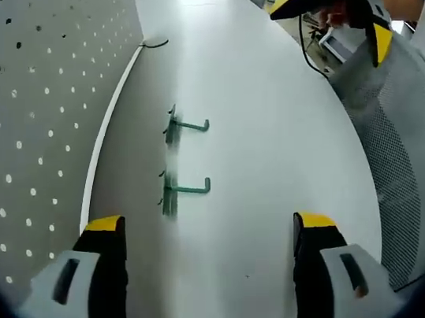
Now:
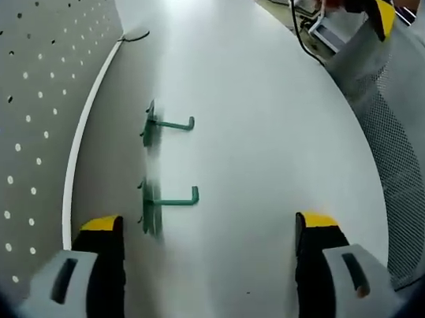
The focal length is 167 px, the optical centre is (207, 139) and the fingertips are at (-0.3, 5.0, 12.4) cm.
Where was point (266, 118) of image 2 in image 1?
[271, 124]
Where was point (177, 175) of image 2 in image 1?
[192, 167]
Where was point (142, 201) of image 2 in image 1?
[163, 186]
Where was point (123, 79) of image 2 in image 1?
[144, 84]
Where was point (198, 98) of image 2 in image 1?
[213, 104]
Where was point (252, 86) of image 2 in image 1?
[261, 95]
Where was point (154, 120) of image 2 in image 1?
[175, 120]
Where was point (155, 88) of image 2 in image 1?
[175, 93]
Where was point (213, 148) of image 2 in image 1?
[224, 147]
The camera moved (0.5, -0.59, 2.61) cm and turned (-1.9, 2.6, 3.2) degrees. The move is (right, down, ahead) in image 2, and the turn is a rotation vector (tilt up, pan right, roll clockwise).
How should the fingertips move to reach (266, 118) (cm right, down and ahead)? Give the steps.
Match in image 1: (271, 124)
Lens distortion: small
Without the rotation = (271, 124) rotated by (1.9, -2.6, -3.2) degrees = (262, 115)
Disparity in x = 262 - 266 = -4 px, too small to triangulate
Depth by eye ≈ 16.0 cm
Right of the camera ≈ 5.9 cm
Down from the camera ≈ -2.1 cm
From the fingertips = (right, down, depth) - fingertips = (5.9, -2.1, 16.0) - (-0.3, 5.0, 12.4) = (6.2, -7.1, 3.6) cm
Between the fingers? no
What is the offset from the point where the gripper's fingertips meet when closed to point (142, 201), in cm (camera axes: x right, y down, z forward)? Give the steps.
Match in image 1: (163, 186)
Lens distortion: too large to triangulate
Depth by eye ≈ 10.9 cm
Right of the camera ≈ -4.7 cm
Down from the camera ≈ 4.5 cm
From the fingertips = (right, down, depth) - fingertips = (-4.7, 4.5, 10.9) - (-0.3, 5.0, 12.4) = (-4.4, -0.5, -1.5) cm
Between the fingers? maybe
